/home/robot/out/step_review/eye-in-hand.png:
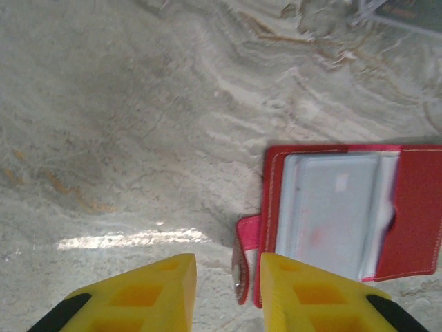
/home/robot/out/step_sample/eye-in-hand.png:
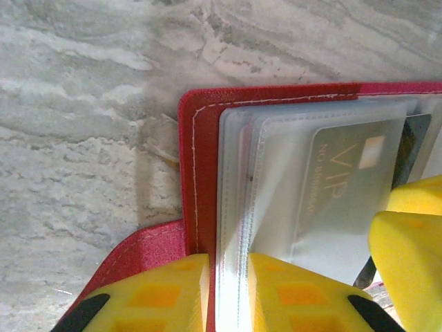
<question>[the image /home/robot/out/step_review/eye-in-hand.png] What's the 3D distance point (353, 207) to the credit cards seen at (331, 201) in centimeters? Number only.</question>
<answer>1.9</answer>
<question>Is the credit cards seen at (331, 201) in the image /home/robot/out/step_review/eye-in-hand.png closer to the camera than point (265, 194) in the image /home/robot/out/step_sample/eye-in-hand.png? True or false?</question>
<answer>False.</answer>
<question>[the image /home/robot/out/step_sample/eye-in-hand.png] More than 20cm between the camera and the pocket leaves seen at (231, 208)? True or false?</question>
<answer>False.</answer>
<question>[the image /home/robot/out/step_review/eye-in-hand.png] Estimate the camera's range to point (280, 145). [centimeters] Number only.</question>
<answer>15.2</answer>
